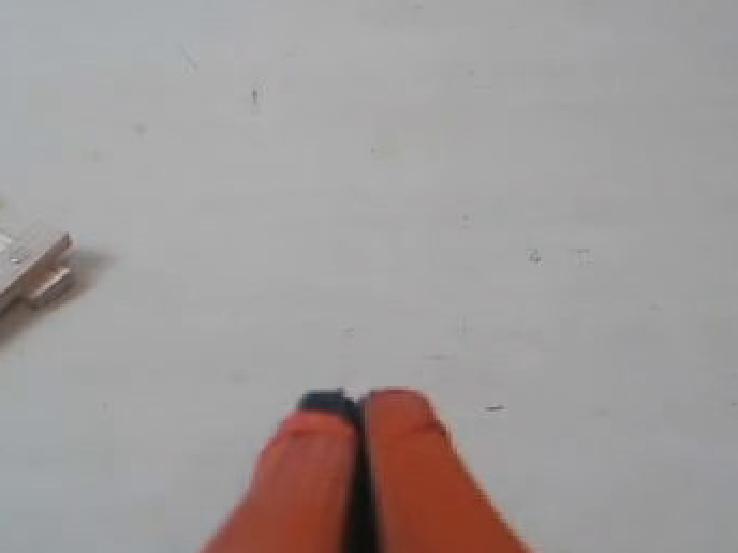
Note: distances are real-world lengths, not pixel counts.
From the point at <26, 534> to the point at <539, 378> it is 0.17 meters.
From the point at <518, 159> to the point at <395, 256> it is 0.08 meters.
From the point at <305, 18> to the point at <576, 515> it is 0.36 meters.
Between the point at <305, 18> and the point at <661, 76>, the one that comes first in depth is the point at <661, 76>.
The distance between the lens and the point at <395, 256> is 0.42 meters.
